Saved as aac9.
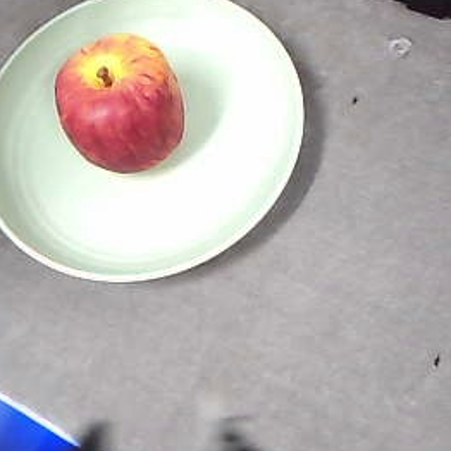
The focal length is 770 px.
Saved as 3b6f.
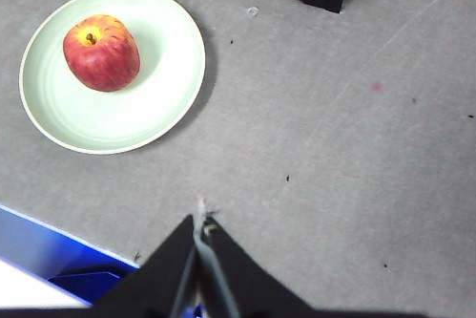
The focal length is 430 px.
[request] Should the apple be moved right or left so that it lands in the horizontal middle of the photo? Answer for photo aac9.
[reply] right
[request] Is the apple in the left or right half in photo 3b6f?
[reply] left
